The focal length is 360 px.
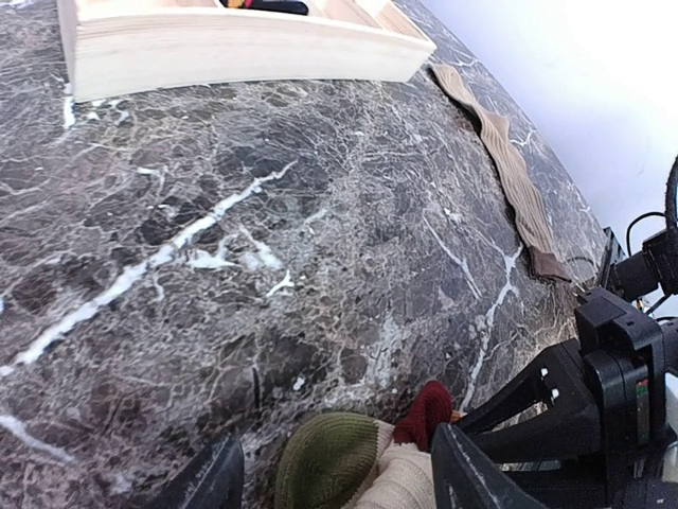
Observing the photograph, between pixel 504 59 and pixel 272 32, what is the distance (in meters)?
0.645

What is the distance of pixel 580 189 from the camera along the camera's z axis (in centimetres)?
59.8

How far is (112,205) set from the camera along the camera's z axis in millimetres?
142

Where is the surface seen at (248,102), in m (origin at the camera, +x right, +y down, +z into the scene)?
(-0.052, -0.098, 0.214)

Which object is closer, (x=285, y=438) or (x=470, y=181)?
(x=285, y=438)

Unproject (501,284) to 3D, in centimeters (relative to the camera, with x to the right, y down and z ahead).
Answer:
(13.4, 2.2, 26.2)

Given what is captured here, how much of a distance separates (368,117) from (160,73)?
161 millimetres

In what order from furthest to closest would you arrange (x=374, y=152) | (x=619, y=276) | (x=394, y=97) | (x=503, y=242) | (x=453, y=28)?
(x=453, y=28) > (x=619, y=276) > (x=394, y=97) > (x=503, y=242) > (x=374, y=152)

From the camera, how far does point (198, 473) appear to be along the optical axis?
0.066 m

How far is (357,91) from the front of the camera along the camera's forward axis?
28.7cm

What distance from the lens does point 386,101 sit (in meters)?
0.302

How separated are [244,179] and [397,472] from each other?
0.513 ft

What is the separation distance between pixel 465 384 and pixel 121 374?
18.2 cm

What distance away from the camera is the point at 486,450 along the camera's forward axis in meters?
0.121

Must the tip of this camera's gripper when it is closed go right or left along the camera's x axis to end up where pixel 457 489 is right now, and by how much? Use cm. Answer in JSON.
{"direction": "right", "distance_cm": 2.3}

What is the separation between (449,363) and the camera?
0.651 feet

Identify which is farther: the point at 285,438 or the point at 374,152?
the point at 374,152

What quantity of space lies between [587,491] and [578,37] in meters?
0.749

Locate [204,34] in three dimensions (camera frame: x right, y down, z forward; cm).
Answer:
(-6.8, -12.1, 16.6)

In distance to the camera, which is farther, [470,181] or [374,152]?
[470,181]

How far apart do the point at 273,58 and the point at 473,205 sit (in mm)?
198

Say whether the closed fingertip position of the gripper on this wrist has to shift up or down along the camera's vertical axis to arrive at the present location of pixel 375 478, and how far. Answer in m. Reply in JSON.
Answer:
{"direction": "down", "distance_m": 0.042}

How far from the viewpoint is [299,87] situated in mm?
248

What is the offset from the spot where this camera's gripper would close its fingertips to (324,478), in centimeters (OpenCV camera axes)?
(-0.5, 4.0, 4.1)

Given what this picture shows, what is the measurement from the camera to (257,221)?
0.178m

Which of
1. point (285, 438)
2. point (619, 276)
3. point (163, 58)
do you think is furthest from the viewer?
point (619, 276)

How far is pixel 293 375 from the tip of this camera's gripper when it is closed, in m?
0.061
